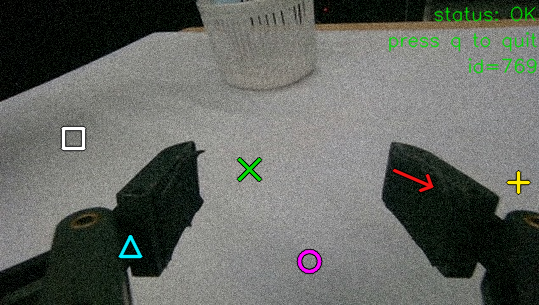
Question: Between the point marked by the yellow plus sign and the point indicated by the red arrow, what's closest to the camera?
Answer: the point indicated by the red arrow

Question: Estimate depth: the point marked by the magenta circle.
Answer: 14.9 cm

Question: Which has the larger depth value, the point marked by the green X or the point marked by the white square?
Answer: the point marked by the white square

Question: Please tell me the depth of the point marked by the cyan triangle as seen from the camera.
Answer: 6.9 cm

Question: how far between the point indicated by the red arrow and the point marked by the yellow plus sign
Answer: 13.5 cm

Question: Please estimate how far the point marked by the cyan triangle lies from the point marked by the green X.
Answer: 14.8 cm

